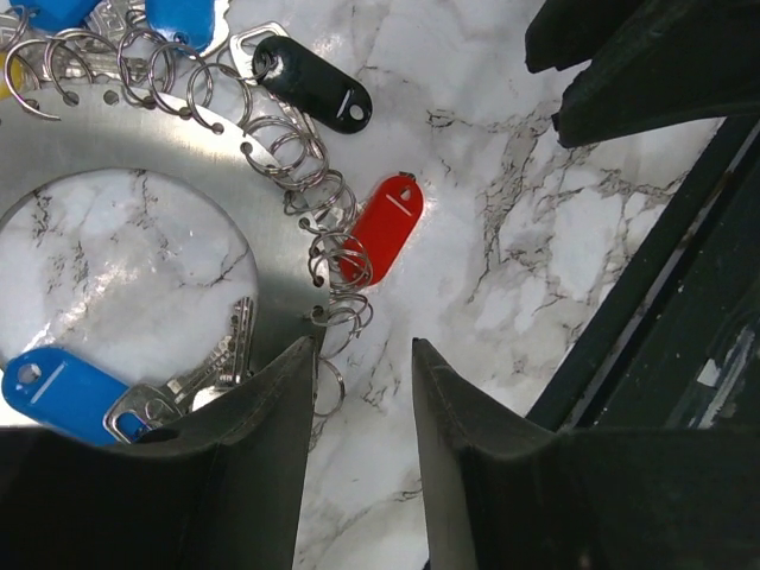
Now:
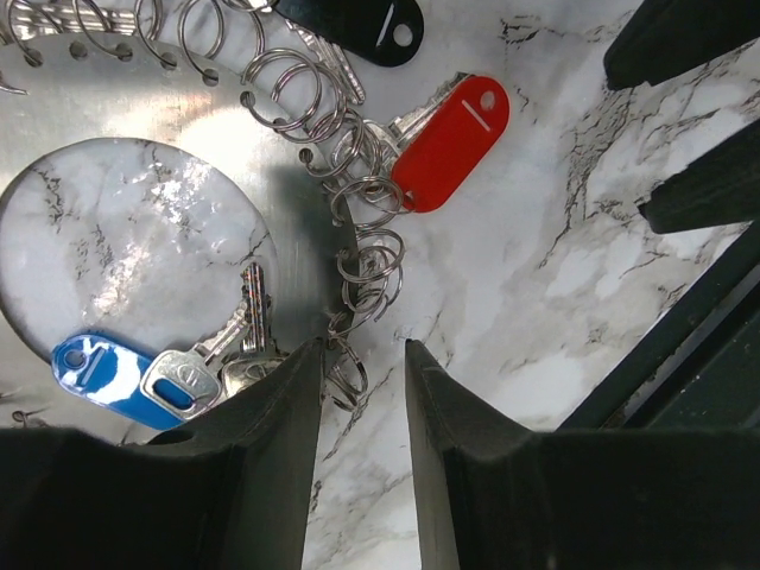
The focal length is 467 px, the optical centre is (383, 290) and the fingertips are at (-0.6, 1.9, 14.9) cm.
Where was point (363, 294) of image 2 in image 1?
[333, 311]
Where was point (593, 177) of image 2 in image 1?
[502, 230]
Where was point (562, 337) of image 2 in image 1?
[492, 368]
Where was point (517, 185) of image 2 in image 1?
[446, 233]
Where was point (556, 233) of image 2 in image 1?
[479, 274]
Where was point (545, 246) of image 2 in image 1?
[471, 284]
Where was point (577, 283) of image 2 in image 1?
[499, 318]
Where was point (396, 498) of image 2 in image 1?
[348, 543]
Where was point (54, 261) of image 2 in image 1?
[27, 274]
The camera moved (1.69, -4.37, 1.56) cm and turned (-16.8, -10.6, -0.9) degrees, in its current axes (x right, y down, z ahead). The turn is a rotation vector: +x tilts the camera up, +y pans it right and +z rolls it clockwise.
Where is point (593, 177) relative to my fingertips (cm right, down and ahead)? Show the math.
Match in image 1: (502, 230)
Lens distortion: small
Corrected for the turn = (502, 230) rotated by (16.8, 10.6, 0.9) degrees = (619, 73)
Parallax in y = 73 - 177 = -104 px
Pixels from centre = 73 - 290 = -217 px
Depth = (focal length * move down - pixels from centre * move ahead) / parallax = (467 * (-4.37) - (-217) * 1.56) / (-104) = (-2040.79 - (-338.52)) / (-104) = -1702.27 / (-104) = 16.4 cm
Right of the camera = (x - centre x) * depth / focal length = (593 - 383) * 16.4 / 467 = 7.4 cm
Down from the camera = (y - centre y) * depth / focal length = (177 - 290) * 16.4 / 467 = -4.0 cm
Offset = (right, down, depth) - fingertips = (7.4, -4.0, 16.4) - (-0.6, 1.9, 14.9) = (8.0, -5.9, 1.5) cm
If I closed now, would that point be between the fingertips? no
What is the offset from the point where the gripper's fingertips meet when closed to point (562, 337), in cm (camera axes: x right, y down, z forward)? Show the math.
Match in image 1: (492, 368)
Lens distortion: small
Corrected for the turn = (492, 368) rotated by (16.8, 10.6, 0.9) degrees = (588, 233)
Parallax in y = 233 - 337 = -104 px
Pixels from centre = 233 - 290 = -57 px
Depth = (focal length * move down - pixels from centre * move ahead) / parallax = (467 * (-4.37) - (-57) * 1.56) / (-104) = (-2040.79 - (-88.92)) / (-104) = -1951.87 / (-104) = 18.8 cm
Right of the camera = (x - centre x) * depth / focal length = (562 - 383) * 18.8 / 467 = 7.2 cm
Down from the camera = (y - centre y) * depth / focal length = (337 - 290) * 18.8 / 467 = 1.9 cm
Offset = (right, down, depth) - fingertips = (7.2, 1.9, 18.8) - (-0.6, 1.9, 14.9) = (7.8, 0.0, 3.9) cm
If I closed now, would that point be between the fingertips? no
